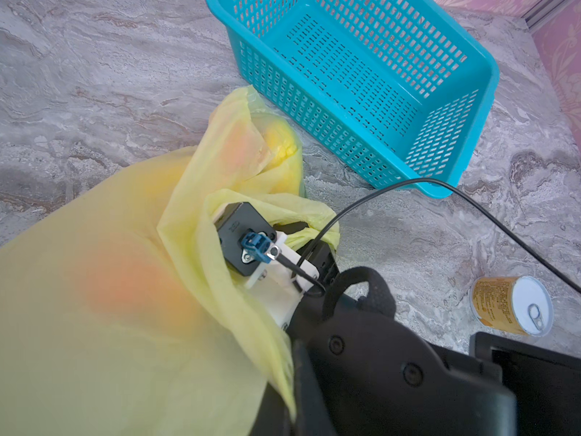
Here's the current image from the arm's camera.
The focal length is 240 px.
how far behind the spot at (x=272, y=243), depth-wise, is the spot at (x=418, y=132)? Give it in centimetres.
roughly 26.9 cm
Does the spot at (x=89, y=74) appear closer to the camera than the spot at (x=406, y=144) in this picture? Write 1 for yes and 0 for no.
1
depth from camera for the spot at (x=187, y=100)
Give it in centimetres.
roughly 33.7 cm
